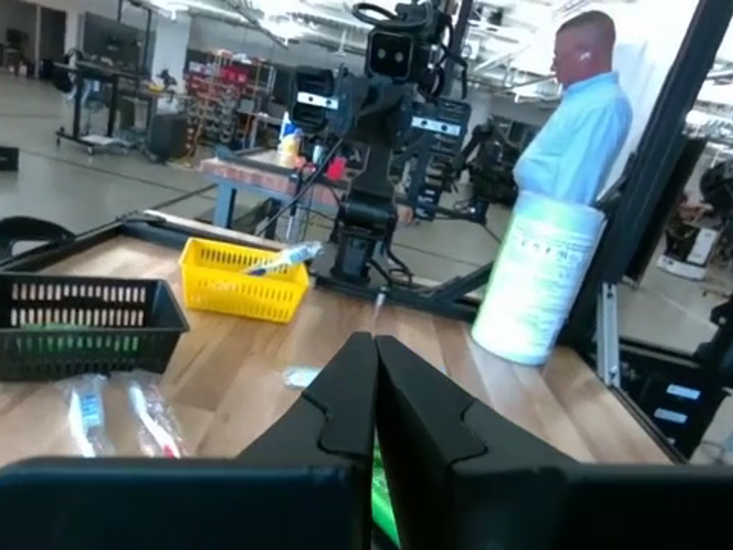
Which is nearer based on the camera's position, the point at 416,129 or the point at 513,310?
the point at 416,129

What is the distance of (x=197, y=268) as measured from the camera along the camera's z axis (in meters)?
0.552

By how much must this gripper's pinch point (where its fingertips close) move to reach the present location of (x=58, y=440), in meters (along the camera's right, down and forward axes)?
(-0.212, 0.093, 0.210)

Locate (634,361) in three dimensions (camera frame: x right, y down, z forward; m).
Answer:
(0.411, 0.133, 0.791)

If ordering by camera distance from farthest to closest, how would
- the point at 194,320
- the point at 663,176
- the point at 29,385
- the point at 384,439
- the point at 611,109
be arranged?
the point at 663,176
the point at 611,109
the point at 194,320
the point at 29,385
the point at 384,439

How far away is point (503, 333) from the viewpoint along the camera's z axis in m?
0.676

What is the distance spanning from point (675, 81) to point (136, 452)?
78.1 centimetres

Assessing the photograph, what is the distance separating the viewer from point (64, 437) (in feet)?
1.064

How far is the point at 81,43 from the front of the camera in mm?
4257

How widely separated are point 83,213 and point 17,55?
212.4 cm

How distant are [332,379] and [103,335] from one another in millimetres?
358

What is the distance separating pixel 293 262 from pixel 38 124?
5.331m

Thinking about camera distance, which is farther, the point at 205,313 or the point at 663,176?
the point at 663,176

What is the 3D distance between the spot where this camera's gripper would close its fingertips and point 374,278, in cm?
68.7

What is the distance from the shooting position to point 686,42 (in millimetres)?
687

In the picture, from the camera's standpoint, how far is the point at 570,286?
658 mm

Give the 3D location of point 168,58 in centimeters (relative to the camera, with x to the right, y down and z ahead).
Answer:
(-180.5, -197.0, 437.7)

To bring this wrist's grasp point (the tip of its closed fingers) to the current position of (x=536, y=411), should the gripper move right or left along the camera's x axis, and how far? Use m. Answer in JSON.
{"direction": "right", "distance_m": 0.184}

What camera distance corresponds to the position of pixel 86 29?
13.843 ft

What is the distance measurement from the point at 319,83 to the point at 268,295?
0.242 meters

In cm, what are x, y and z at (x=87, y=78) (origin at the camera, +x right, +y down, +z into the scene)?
(-257.6, -181.6, 436.8)

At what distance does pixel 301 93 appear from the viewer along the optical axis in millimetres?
520

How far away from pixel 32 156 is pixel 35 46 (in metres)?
0.992

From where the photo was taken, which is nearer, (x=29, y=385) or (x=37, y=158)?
(x=29, y=385)

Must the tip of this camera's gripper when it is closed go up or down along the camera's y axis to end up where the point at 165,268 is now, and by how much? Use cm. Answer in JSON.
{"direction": "up", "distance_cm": 3.0}

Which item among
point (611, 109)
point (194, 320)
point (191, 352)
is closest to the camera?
point (191, 352)

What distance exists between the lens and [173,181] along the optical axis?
14.838 feet
